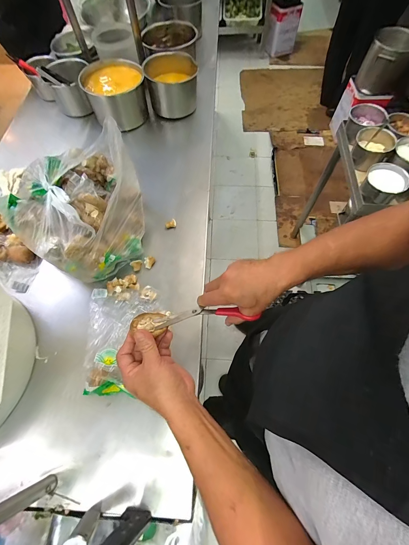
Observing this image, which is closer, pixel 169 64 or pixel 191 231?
pixel 191 231

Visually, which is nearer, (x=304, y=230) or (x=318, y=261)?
(x=318, y=261)

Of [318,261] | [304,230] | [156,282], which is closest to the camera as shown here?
[318,261]

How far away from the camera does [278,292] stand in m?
0.386

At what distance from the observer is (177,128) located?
0.902 meters

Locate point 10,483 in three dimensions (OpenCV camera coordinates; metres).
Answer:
(-0.356, 0.388, 0.462)

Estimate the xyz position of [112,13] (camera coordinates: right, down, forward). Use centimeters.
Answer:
(-37.4, -105.5, 102.7)

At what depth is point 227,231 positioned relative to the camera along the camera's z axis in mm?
1693

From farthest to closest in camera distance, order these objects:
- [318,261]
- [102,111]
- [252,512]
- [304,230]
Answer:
1. [304,230]
2. [102,111]
3. [318,261]
4. [252,512]

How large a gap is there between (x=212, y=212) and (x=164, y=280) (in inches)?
45.78

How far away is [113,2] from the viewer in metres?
1.002

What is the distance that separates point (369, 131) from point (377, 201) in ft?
0.851

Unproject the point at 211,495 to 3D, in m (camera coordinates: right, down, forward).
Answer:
(0.008, 0.265, 0.298)

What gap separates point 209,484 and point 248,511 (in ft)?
0.163

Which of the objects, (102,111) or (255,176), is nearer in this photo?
(102,111)

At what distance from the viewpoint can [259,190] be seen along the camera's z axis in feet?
5.937

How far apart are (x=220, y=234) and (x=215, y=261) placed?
0.202 meters

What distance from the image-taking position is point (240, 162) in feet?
6.254

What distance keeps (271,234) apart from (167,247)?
1216 mm

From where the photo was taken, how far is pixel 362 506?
17.1cm

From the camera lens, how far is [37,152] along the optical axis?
93.2 centimetres

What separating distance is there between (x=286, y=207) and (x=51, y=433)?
1732 millimetres

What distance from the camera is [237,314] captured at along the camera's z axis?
423mm
